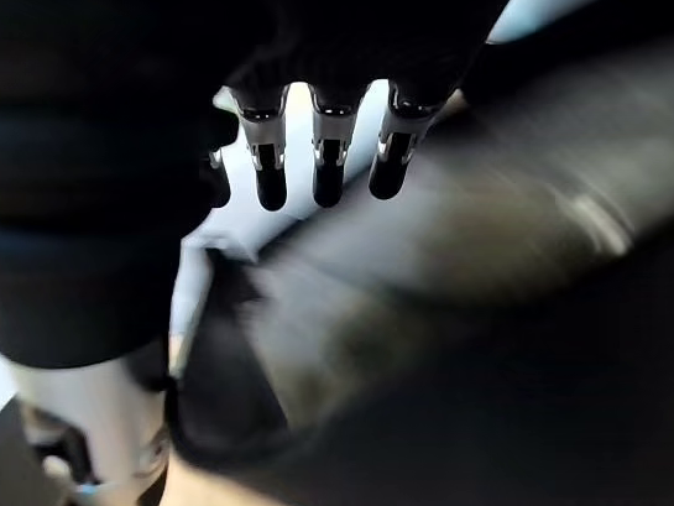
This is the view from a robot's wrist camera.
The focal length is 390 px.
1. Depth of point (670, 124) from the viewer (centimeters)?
~18.9 centimeters.
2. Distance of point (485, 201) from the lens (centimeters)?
~19.9 centimeters.
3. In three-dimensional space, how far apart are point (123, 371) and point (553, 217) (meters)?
~0.182 meters.
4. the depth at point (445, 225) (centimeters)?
~19.8 centimeters.
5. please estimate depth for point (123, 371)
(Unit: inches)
~2.7 inches.
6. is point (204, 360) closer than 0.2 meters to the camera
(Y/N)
Y.
